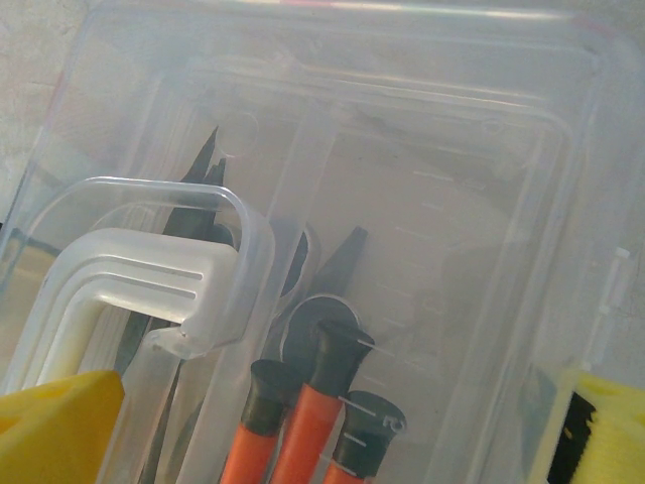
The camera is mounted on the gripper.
The surface at (82, 135) is at a depth of 11 in.
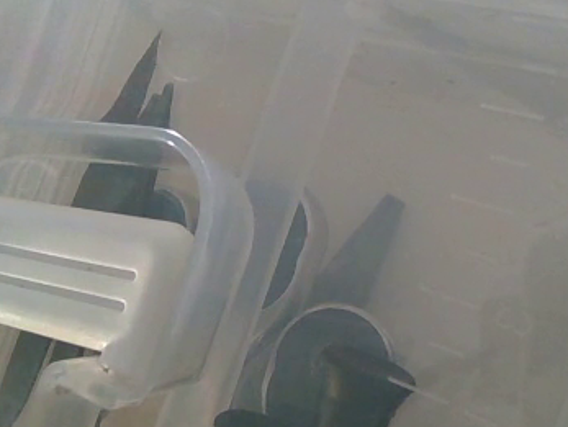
The surface at (287, 159) is at a depth of 8 in.
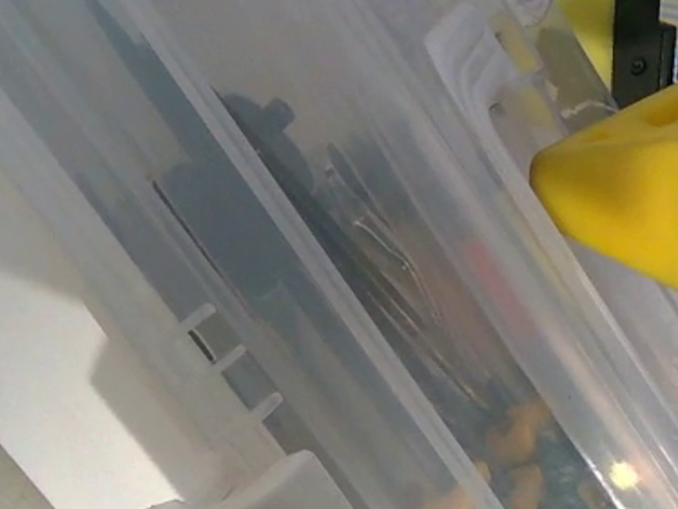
The surface at (664, 58) is at a depth of 9 in.
